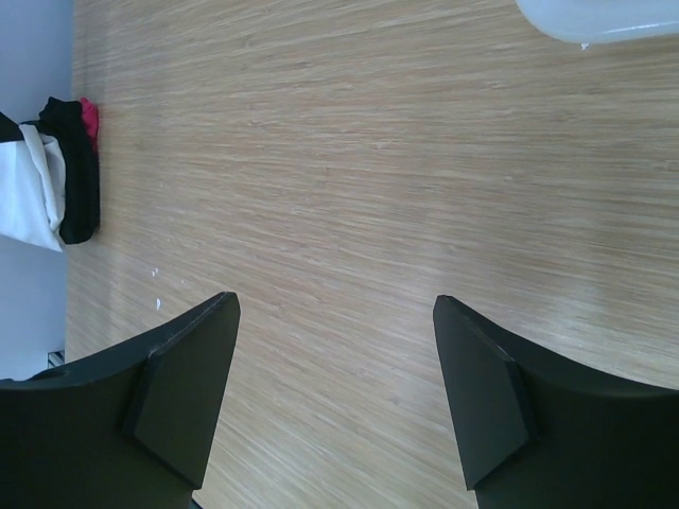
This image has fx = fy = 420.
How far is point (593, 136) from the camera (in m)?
0.229
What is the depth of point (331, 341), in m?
0.357
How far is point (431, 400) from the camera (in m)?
0.299
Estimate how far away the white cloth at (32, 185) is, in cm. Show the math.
Actual size ≈ 17.3 cm
Edge pixels: (32, 126), (32, 243)
Size in pixels = 243 - 126 = 117 px
Depth = focal length · actual size / size in pixels = 420 · 17.3 / 117 = 62.1 cm
